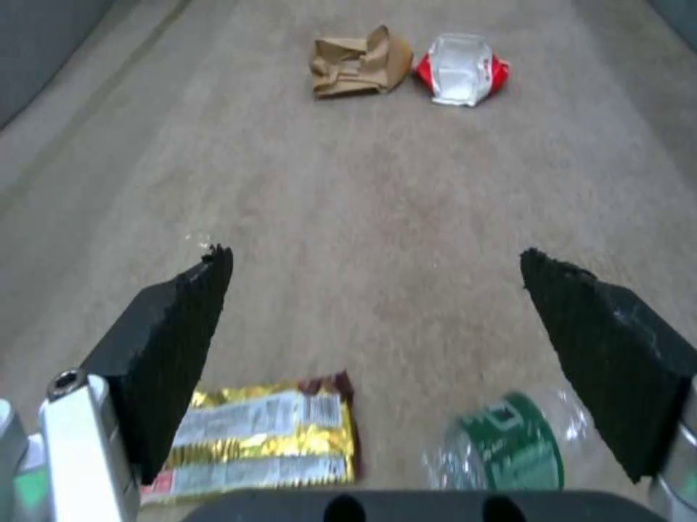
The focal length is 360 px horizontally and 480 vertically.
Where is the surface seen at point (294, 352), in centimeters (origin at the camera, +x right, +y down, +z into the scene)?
(-5.5, 6.8, 35.3)

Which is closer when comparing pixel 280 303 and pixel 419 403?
pixel 419 403

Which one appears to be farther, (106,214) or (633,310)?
(106,214)

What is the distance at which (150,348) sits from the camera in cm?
7.9

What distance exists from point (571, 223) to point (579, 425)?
19.4cm

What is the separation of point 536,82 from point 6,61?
0.97 m

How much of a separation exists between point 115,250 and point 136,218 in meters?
0.05

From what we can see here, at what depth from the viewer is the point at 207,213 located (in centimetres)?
48.1

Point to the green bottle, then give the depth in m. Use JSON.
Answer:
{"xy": [519, 450], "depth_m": 0.225}

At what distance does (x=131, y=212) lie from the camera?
0.50m

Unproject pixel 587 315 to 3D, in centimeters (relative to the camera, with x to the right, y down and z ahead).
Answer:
(6.3, 1.1, 9.3)

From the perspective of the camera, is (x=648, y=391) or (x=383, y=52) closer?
(x=648, y=391)

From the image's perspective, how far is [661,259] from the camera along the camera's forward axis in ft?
1.21

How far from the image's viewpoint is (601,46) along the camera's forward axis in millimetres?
620

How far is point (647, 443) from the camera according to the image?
7.7 cm

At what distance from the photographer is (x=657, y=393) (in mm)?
74

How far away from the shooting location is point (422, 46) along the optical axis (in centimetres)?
68.8
